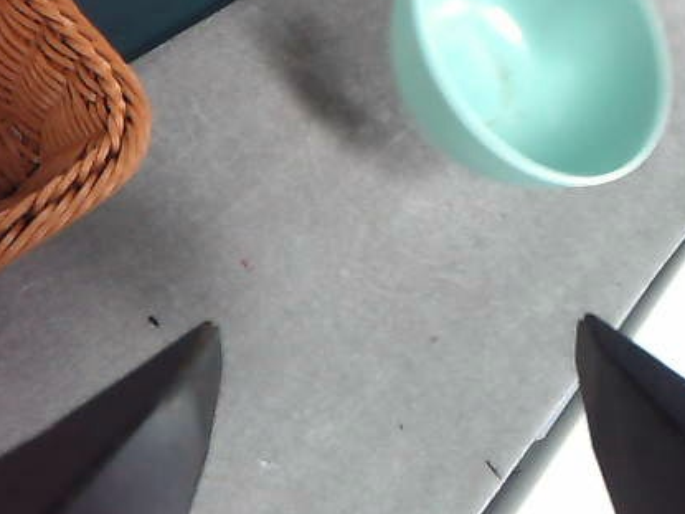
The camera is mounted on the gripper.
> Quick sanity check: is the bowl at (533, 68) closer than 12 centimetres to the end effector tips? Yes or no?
No
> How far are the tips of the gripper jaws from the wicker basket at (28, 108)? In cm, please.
23.0
